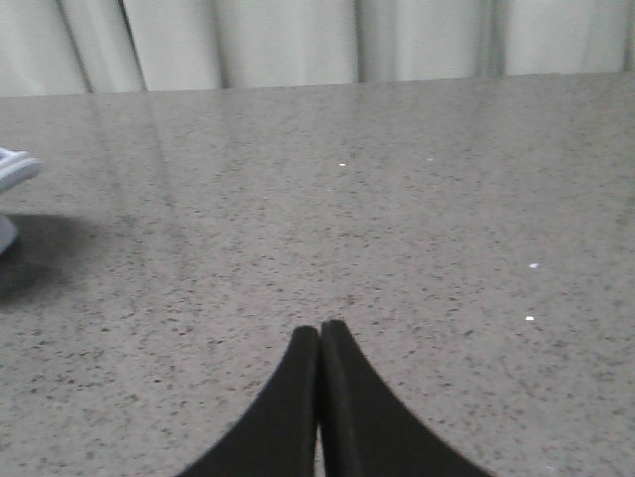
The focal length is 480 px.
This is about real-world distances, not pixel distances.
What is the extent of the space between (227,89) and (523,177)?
36.8cm

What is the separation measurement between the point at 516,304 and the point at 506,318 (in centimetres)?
1.3

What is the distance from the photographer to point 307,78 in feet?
1.893

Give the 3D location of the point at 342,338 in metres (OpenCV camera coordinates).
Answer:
(0.005, 0.023, 0.103)

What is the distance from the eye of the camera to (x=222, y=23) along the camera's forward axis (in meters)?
0.559

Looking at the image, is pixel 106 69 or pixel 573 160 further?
pixel 106 69

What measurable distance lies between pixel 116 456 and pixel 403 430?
7.13 inches

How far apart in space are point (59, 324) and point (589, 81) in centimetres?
53.6

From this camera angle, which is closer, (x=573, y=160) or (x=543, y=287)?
(x=543, y=287)

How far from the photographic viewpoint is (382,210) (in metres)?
0.348

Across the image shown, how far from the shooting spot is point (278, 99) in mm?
547

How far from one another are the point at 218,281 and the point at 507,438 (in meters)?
0.177

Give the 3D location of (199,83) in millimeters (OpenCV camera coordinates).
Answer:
(-148, -175, 593)

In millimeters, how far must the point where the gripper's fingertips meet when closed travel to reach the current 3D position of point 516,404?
136

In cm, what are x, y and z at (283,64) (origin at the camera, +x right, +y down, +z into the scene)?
(-4.5, -19.3, 57.4)

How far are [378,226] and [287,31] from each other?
32.0cm

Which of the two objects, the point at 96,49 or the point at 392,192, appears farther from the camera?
the point at 96,49

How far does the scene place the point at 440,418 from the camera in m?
0.211

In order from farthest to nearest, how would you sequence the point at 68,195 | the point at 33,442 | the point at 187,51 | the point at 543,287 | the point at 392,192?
the point at 187,51
the point at 68,195
the point at 392,192
the point at 543,287
the point at 33,442

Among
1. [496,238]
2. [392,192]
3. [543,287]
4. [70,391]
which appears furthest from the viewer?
[392,192]

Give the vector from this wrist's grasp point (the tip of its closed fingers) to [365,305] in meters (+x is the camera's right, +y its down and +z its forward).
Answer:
(0.024, 0.011, 0.153)

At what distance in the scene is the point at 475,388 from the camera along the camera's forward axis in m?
0.222

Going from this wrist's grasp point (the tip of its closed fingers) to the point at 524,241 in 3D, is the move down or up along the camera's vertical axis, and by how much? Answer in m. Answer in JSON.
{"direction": "up", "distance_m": 0.023}

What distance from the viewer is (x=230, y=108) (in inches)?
21.04

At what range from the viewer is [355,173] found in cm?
39.5

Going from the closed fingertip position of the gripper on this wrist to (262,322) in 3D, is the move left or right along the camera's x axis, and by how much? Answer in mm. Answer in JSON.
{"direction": "left", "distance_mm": 33}

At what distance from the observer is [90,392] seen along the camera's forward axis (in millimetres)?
235
